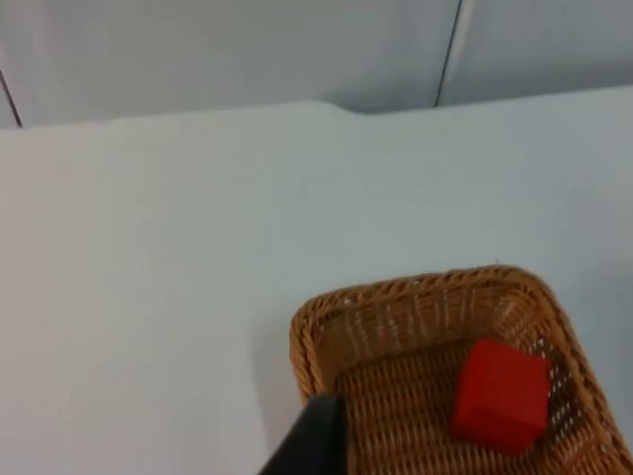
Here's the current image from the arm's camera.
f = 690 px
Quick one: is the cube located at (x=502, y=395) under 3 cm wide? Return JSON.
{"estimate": false}
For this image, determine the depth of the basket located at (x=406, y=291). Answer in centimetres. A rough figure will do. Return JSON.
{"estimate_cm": 47}
